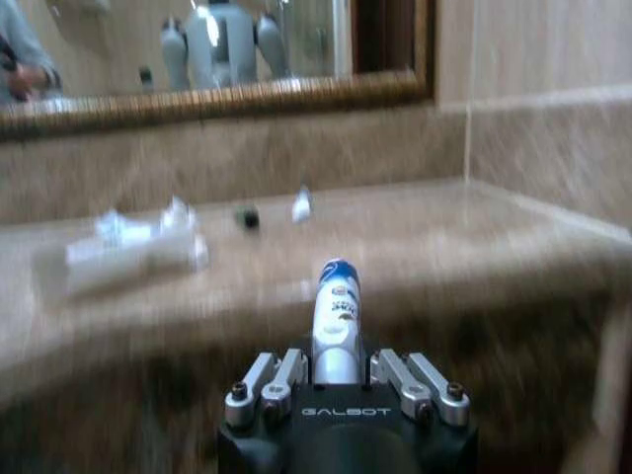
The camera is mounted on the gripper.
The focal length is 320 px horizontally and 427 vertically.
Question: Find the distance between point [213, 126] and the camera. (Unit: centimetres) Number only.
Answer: 54.3

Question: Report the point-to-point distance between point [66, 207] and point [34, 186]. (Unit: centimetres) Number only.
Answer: 4.5

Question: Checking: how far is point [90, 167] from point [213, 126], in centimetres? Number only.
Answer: 19.5

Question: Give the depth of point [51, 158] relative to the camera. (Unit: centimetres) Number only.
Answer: 48.1

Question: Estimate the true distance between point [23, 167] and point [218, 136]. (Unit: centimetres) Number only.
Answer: 27.6

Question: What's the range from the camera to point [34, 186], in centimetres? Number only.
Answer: 47.1

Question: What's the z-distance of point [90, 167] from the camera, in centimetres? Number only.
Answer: 50.2

